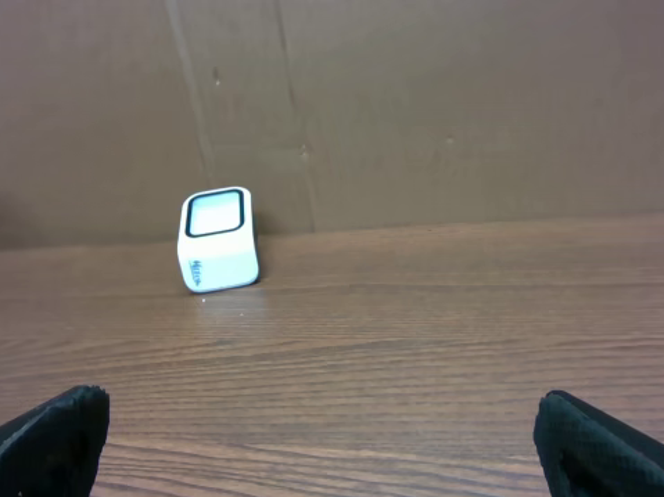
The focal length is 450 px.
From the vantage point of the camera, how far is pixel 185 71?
581 millimetres

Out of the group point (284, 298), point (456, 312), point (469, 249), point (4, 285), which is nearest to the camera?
point (456, 312)

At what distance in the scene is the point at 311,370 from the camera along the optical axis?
1.260 feet

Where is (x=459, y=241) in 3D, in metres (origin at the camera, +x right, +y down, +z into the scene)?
(0.158, -0.009, 0.561)

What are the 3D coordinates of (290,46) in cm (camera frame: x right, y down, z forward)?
(-5.1, -24.7, 54.6)

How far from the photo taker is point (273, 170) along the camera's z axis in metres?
0.626

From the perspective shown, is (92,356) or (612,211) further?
(612,211)

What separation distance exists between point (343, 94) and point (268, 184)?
16.4 centimetres

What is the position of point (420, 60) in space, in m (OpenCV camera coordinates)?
(0.104, -0.223, 0.531)

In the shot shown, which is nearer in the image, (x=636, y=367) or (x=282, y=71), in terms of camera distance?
(x=636, y=367)

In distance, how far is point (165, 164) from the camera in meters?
0.650

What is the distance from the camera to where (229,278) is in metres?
0.520

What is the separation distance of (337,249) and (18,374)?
371 millimetres

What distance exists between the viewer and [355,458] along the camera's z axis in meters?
0.299

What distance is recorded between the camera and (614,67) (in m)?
0.501

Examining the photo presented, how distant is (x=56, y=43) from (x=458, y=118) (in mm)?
541

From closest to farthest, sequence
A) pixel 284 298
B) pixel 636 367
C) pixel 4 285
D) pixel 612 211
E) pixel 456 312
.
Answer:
pixel 636 367
pixel 456 312
pixel 284 298
pixel 612 211
pixel 4 285

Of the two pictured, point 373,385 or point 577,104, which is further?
point 577,104

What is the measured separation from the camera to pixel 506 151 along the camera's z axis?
0.564m

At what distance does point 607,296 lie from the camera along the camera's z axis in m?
0.420

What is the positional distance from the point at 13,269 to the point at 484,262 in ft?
2.239

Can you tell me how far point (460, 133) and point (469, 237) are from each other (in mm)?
130

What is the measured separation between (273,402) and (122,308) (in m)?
0.265
